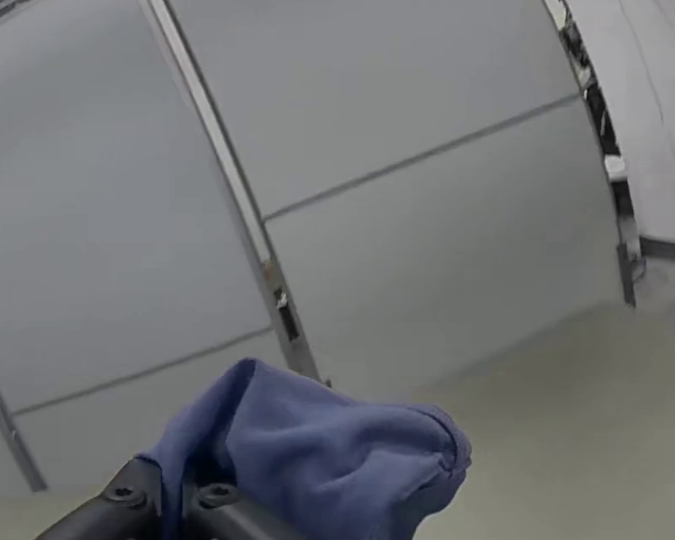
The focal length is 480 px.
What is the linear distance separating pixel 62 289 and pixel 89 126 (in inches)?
20.07

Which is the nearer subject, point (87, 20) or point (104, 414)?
point (87, 20)

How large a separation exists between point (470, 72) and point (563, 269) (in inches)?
27.35

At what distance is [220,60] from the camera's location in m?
1.260

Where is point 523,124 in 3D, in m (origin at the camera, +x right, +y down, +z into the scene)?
(0.622, -0.449, 1.472)

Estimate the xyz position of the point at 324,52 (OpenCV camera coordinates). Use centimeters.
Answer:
(-0.6, -62.3, 131.7)

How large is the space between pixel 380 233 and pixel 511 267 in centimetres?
46.2

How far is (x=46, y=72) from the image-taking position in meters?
1.169

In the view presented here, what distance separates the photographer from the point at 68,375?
51.65 inches

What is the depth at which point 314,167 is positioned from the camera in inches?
53.33

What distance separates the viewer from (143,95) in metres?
1.242

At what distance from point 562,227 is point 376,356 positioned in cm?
76.0

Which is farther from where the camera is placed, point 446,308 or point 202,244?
point 446,308

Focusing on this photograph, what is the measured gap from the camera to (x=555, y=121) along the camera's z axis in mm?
1497

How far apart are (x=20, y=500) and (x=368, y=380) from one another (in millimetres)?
1061

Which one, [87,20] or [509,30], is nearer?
[87,20]

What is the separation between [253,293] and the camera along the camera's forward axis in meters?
1.388

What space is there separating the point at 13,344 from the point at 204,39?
1132 millimetres

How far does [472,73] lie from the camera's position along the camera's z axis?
1417 millimetres

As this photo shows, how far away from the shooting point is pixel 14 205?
1205 mm

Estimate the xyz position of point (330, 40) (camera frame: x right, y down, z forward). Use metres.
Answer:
(0.014, -0.661, 1.317)
